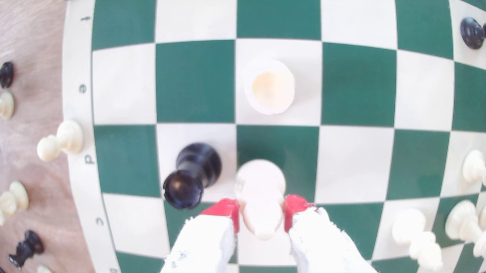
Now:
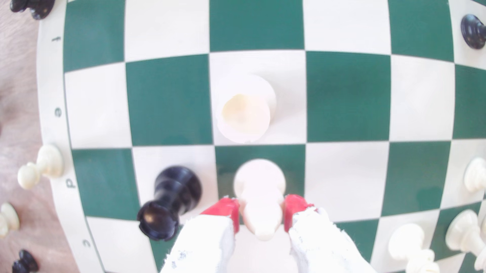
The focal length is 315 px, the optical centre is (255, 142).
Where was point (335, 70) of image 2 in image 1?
[347, 61]
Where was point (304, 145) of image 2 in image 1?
[318, 127]
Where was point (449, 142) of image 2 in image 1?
[448, 133]
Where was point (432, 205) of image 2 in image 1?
[433, 193]
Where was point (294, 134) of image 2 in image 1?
[309, 116]
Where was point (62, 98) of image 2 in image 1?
[88, 75]
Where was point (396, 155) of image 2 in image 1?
[400, 141]
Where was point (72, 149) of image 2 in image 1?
[94, 125]
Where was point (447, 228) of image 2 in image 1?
[447, 217]
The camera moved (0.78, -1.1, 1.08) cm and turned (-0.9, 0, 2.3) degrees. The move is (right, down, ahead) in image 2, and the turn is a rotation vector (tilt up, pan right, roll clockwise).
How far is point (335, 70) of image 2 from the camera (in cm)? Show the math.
Match in image 1: (347, 61)
Lens distortion: too large to triangulate
Depth ≈ 11.8 cm
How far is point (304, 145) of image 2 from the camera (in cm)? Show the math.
Match in image 1: (318, 127)
Lens distortion: small
Corrected for the turn = (318, 127) rotated by (0.9, 0, -2.3) degrees = (317, 120)
Parallax in y = 120 − 145 = -25 px
Pixels from centre = 120 − 142 = -22 px
Depth = (focal length × move down − pixels from centre × move ahead) / parallax = (315 × (-1.1) − (-22) × 1.08) / (-25) = (-346.5 − (-23.76)) / (-25) = -322.74 / (-25) = 12.9 cm
